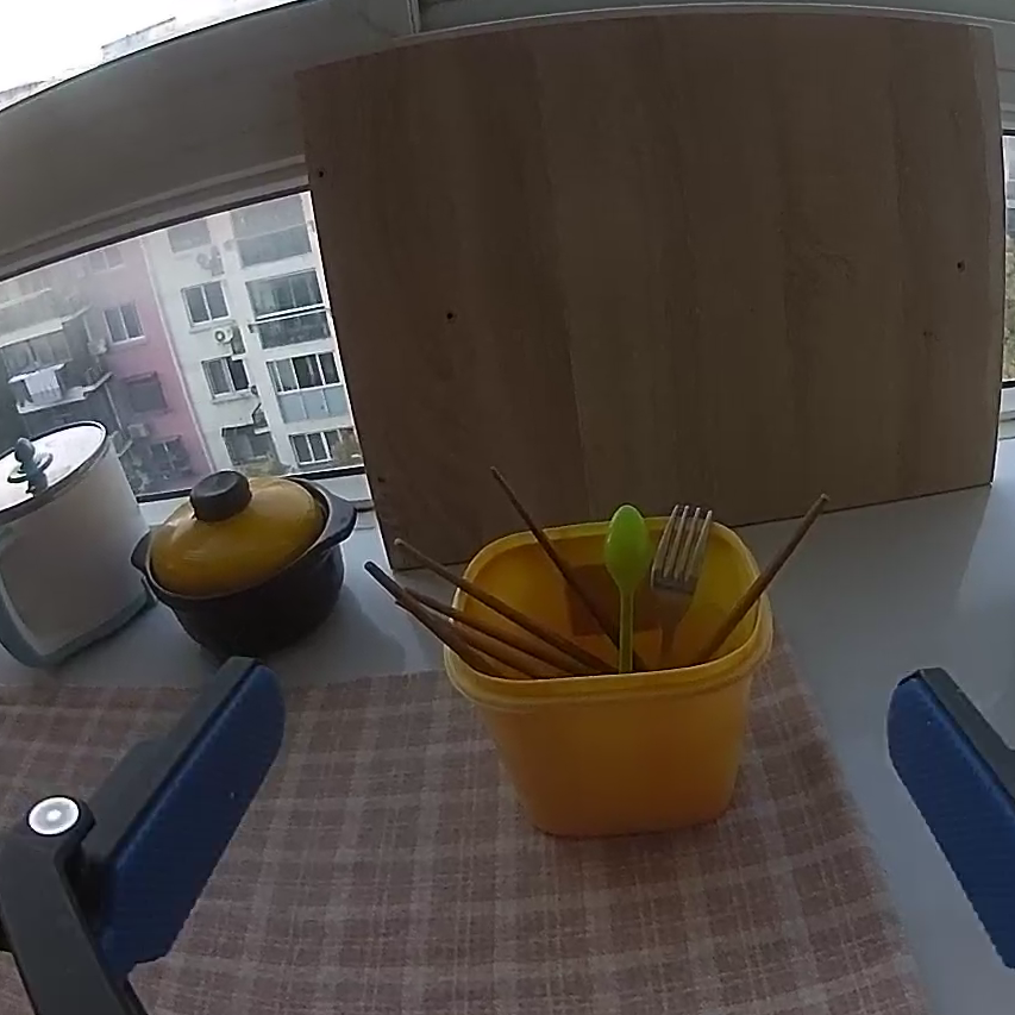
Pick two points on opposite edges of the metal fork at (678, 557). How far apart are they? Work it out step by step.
Real span ≈ 6.7 cm
Endpoints: (659, 631), (693, 506)
Apparent span = √((693 - 659)² + (631 - 506)²) = 130 px
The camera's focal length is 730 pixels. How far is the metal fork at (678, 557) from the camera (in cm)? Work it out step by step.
Depth = focal length × real span / apparent span = 730 × 6.7 / 130 = 37.6 cm
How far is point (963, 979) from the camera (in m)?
0.25
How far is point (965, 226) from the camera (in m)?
0.52
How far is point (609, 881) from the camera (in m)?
0.34
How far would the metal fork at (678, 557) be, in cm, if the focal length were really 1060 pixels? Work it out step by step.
Depth = focal length × real span / apparent span = 1060 × 6.7 / 130 = 54.6 cm
